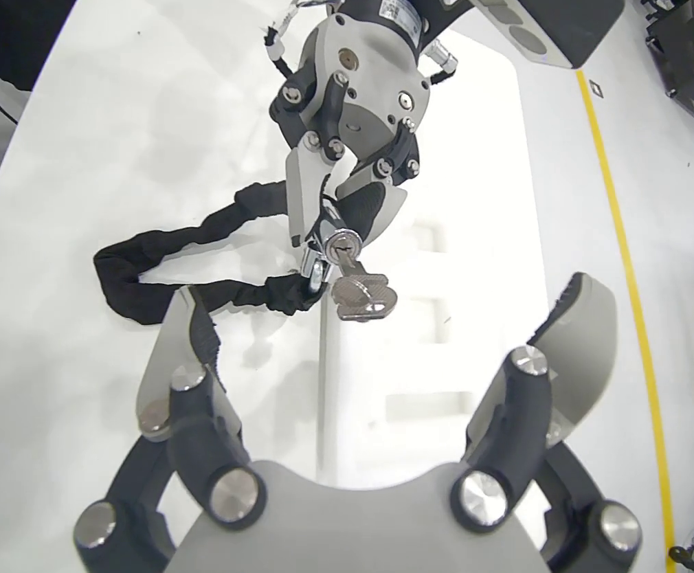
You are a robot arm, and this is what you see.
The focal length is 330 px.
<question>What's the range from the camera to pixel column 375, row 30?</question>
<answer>around 7.0in</answer>
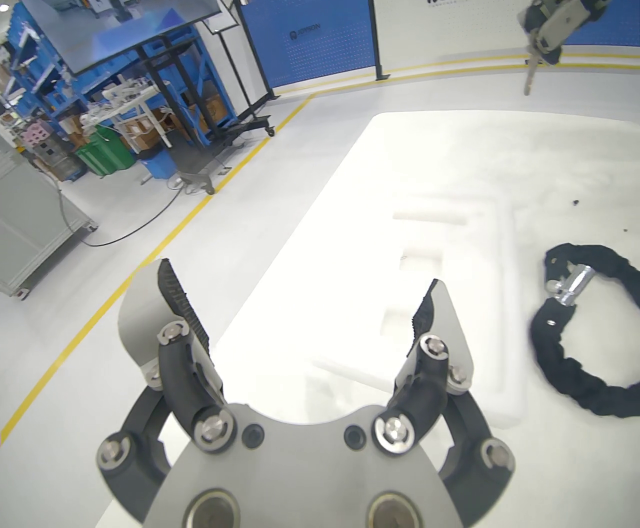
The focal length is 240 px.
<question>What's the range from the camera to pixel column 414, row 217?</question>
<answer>around 14.1in</answer>
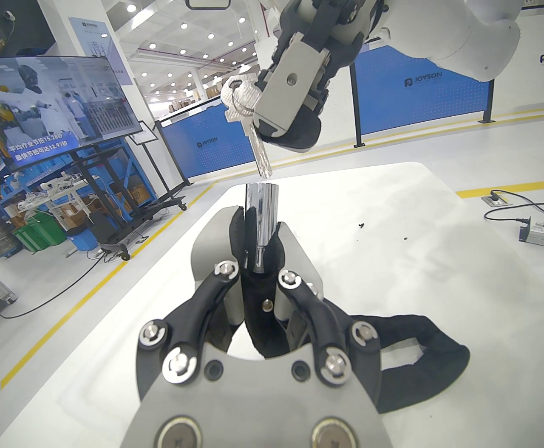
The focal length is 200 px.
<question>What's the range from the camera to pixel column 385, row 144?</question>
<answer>around 97.9in</answer>
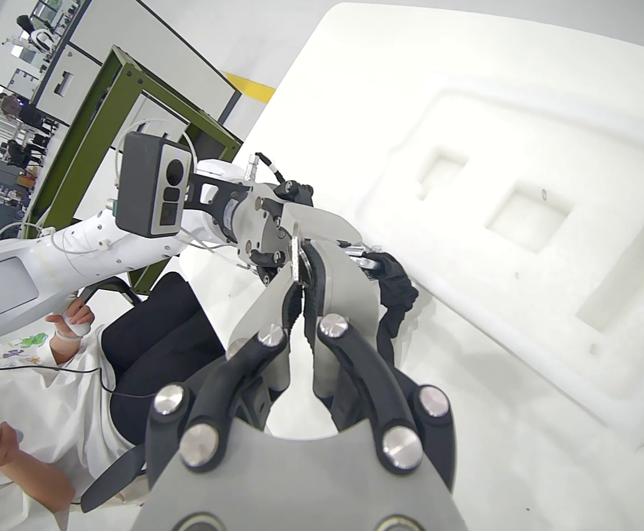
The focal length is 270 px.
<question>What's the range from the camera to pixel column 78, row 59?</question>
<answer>around 43.1in</answer>
